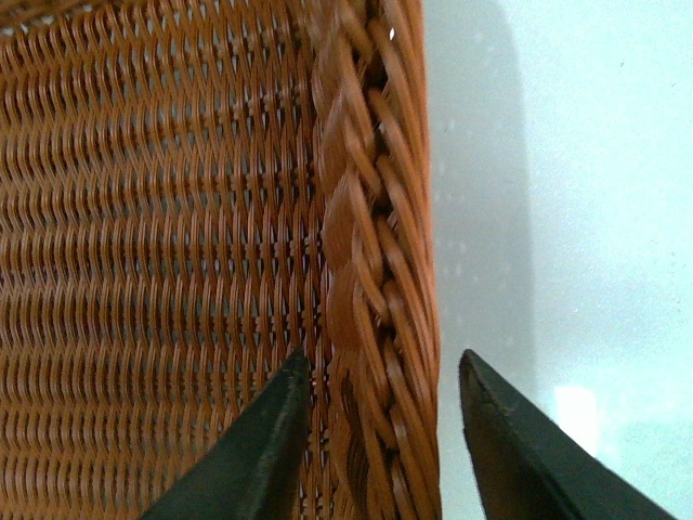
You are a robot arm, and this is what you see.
Does the ray from the fingers go within 3cm of the brown basket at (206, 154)? Reply YES or NO.
Answer: NO.
How far in front of the end effector tip, along its axis, is the brown basket? Reply in plain English.
Answer: 7.1cm ahead.
